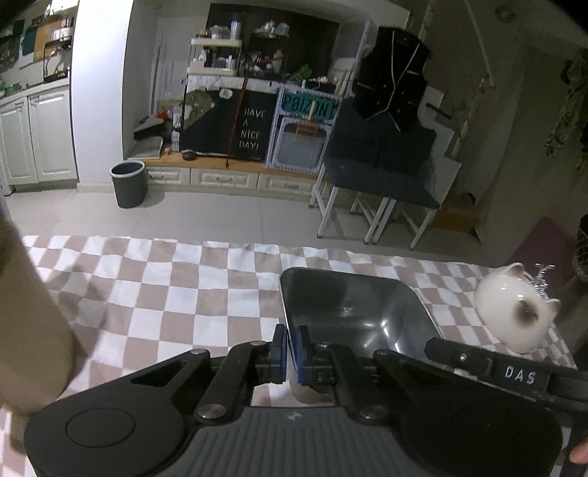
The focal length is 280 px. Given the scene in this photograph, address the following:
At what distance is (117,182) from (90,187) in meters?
0.393

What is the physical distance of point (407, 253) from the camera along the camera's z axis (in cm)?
182.0

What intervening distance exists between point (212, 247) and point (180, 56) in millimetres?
1996

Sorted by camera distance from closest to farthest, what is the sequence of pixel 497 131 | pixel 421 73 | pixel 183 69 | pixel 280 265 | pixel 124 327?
pixel 124 327 < pixel 280 265 < pixel 421 73 < pixel 183 69 < pixel 497 131

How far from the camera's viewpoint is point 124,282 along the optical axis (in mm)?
304

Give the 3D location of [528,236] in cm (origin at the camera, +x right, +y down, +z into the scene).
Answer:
(203.4, -28.0, 171.8)

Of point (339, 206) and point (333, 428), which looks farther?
point (339, 206)

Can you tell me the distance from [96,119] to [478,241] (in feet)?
11.204

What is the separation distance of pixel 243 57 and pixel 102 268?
5.519ft

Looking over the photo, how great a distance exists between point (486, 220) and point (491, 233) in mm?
168

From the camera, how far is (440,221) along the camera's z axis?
2222 millimetres

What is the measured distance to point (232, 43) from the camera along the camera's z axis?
1229 mm

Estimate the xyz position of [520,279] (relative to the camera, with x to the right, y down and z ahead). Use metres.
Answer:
(0.393, 0.019, 0.355)

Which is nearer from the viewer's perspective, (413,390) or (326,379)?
(413,390)

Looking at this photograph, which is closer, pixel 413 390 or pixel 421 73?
pixel 413 390

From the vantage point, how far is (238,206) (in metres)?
1.796

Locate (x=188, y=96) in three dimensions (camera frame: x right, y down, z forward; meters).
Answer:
(-0.674, -1.106, 1.419)

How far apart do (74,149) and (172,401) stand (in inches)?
85.06

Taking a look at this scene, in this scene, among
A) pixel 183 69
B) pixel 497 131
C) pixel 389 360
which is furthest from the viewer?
pixel 497 131

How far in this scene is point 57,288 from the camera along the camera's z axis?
26.1 centimetres

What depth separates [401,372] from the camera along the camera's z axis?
8.1cm

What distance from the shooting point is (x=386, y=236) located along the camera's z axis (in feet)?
6.245

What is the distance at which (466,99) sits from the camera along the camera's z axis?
1471 millimetres
